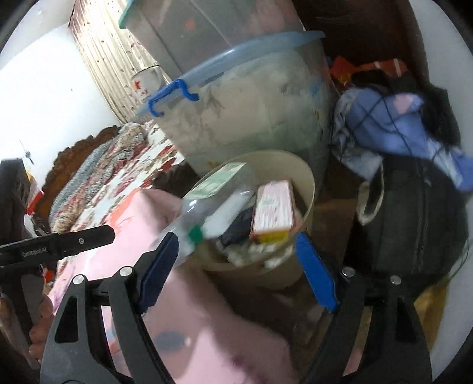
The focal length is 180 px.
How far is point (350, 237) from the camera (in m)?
0.359
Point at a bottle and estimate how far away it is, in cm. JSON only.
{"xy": [213, 204], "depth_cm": 23.9}
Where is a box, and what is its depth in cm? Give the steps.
Position in the image: (273, 210)
Edge pixels: (254, 211), (294, 211)
Size in pixels = 294 - 254 = 40 px
True size: about 5.8 cm
Distance = focal length * true size / size in pixels = 180 * 5.8 / 40 = 26.1 cm
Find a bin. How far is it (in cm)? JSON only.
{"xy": [307, 183], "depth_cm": 23.6}
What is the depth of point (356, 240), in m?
0.348
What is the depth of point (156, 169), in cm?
72.6
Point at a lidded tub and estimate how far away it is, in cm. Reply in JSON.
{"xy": [251, 112], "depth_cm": 29.8}
